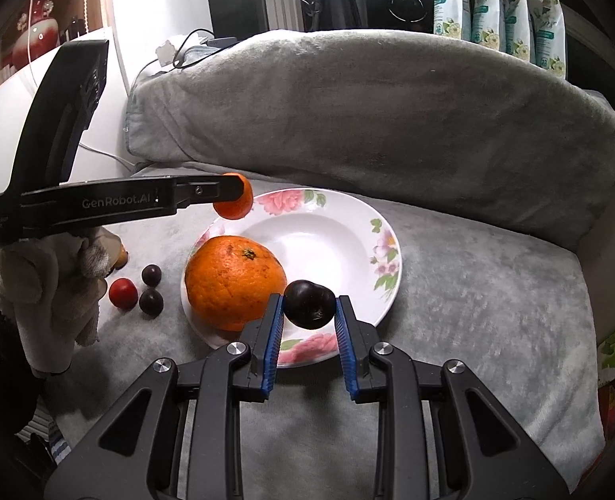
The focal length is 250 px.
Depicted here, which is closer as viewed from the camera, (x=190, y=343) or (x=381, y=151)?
(x=190, y=343)

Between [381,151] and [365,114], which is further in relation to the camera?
[381,151]

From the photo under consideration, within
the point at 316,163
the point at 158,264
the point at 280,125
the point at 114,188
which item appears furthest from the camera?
the point at 316,163

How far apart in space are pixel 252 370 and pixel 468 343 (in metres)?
0.160

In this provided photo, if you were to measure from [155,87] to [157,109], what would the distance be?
0.049 meters

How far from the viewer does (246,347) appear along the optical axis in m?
0.077

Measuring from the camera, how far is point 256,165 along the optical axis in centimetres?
33.8

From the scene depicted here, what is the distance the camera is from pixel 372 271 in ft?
0.597

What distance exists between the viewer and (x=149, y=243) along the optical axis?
0.876 ft

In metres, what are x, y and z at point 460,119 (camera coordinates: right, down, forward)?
(0.149, -0.125, 0.178)

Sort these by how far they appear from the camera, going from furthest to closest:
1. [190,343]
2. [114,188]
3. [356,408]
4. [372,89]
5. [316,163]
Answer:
[316,163] → [372,89] → [190,343] → [356,408] → [114,188]

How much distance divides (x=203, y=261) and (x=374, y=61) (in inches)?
9.00

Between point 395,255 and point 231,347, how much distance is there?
0.454ft

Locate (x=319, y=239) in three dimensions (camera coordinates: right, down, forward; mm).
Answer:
(11, -10, 229)

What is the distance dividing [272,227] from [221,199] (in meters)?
0.092

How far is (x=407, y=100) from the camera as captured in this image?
0.190 meters

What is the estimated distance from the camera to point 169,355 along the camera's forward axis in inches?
6.38

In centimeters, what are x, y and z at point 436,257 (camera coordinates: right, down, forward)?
(11.9, 0.8, 20.5)

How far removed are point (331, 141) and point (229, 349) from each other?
245mm

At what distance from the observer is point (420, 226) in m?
0.235

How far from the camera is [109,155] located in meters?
0.383

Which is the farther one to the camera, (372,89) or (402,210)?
(402,210)

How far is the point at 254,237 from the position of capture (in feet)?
0.775
